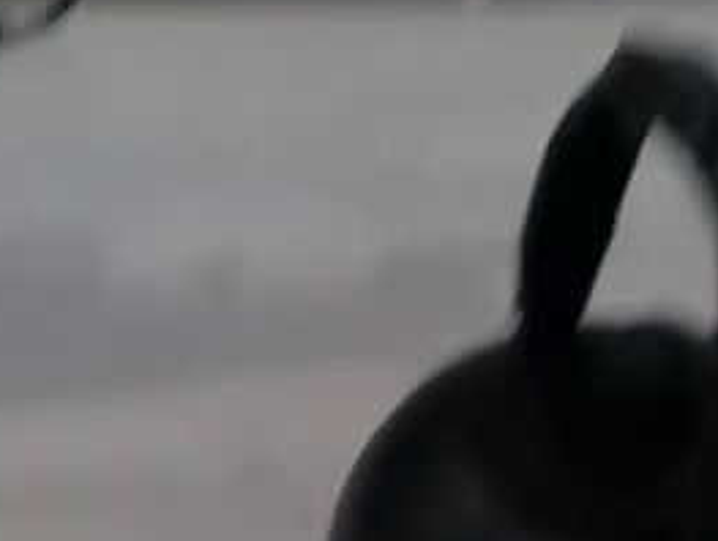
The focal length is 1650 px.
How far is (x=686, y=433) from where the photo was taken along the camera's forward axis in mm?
308

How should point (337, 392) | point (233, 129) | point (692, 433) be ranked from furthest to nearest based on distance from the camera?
1. point (233, 129)
2. point (337, 392)
3. point (692, 433)

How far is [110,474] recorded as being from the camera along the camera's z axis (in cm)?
44.8

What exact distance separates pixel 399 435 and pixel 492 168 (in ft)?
0.87

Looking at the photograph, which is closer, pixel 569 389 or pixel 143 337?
pixel 569 389

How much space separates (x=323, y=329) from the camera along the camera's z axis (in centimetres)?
50.7

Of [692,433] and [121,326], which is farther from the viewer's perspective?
[121,326]

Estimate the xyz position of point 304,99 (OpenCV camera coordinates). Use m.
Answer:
(-0.020, -0.064, 0.638)

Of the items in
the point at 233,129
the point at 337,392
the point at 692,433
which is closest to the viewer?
the point at 692,433

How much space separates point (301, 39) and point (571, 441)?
394 millimetres

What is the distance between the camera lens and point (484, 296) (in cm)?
52.3

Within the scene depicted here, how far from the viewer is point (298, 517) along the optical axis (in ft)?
1.42

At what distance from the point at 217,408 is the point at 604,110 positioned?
0.614ft

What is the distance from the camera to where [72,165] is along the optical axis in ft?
1.94

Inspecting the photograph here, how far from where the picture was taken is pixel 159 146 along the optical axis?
0.60m

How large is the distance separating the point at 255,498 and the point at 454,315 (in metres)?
0.10

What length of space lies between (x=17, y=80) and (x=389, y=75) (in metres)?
0.14

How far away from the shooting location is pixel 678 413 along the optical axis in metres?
0.31

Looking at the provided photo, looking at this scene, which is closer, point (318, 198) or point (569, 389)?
point (569, 389)

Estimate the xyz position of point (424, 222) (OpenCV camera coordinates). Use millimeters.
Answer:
(22, -16, 562)

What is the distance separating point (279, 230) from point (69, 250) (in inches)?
2.63

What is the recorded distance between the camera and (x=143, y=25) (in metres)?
0.69

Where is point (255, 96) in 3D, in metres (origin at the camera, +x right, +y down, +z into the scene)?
(-0.038, -0.065, 0.640)
